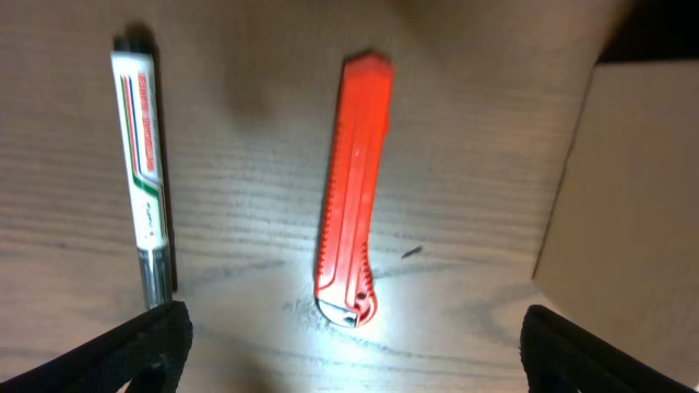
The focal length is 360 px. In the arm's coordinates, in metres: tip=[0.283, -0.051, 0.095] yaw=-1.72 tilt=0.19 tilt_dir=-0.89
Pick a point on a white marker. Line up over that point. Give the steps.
White marker: pixel (143, 202)
Where the gripper would land: (326, 205)
Gap right in the picture ≈ -0.090 m
Gap up in the picture ≈ 0.005 m
Picture right, in the arm's axes = (cos(yaw), sin(yaw)) = (cos(-1.72), sin(-1.72)) = (-0.149, -0.989)
Picture up, in the arm's axes = (-sin(yaw), cos(yaw)) = (0.989, -0.149)
Move = gap right × picture right + gap up × picture up = -0.090 × (-0.149, -0.989) + 0.005 × (0.989, -0.149) = (0.018, 0.088) m
Target = tip + move = (0.283, -0.051) + (0.018, 0.088) = (0.301, 0.037) m
Length of the move = √(0.018² + 0.088²) = 0.090 m
Lined up before moving (within 0.02 m)? 0.090 ≥ 0.02, so no
